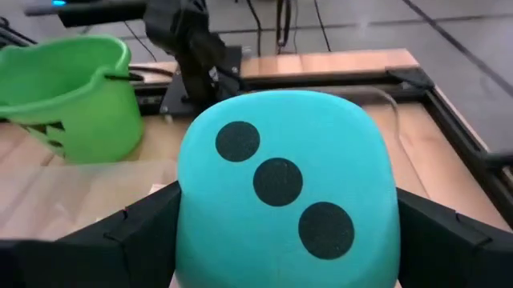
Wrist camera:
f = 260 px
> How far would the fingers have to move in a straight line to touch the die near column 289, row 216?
0.028 m
